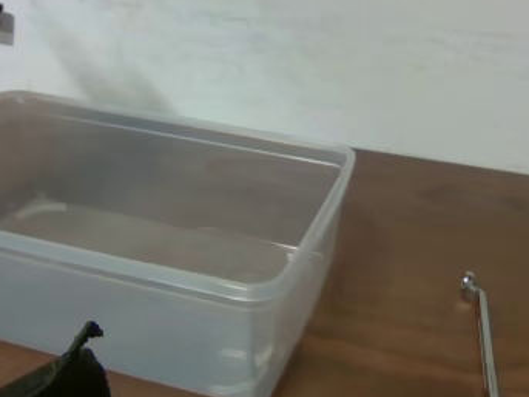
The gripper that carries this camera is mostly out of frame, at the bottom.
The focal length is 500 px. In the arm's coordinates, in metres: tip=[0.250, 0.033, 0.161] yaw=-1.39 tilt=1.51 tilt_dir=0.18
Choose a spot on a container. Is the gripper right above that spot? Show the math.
Container: pixel (76, 213)
Going straight down, the gripper lands: below the picture
Offset right in the picture ≈ -0.235 m
Offset up in the picture ≈ 0.328 m
Picture right, in the arm's axes = (cos(yaw), sin(yaw)) = (cos(-1.39), sin(-1.39)) = (0.180, -0.984)
Picture up, in the arm's axes = (-sin(yaw), cos(yaw)) = (0.984, 0.180)
Move = offset right * picture right + offset up * picture up = -0.235 * (0.180, -0.984) + 0.328 * (0.984, 0.180) = (0.280, 0.290) m
New position = tip + move = (0.250, 0.033) + (0.280, 0.290) = (0.530, 0.323) m
Distance to move = sqrt(0.280^2 + 0.290^2) = 0.403 m
Lined up (within 0.02 m)? 0.403 >= 0.02, so no
